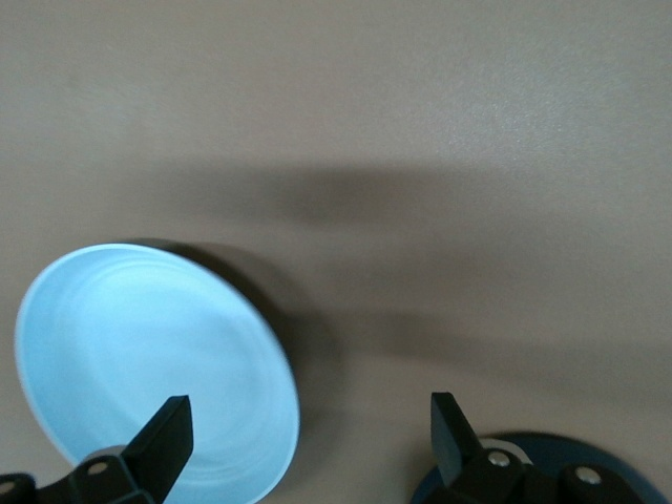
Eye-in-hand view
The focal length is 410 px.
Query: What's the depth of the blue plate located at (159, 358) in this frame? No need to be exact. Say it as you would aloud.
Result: twenty-eight centimetres
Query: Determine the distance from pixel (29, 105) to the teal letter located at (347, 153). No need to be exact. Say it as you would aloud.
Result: no teal letter visible
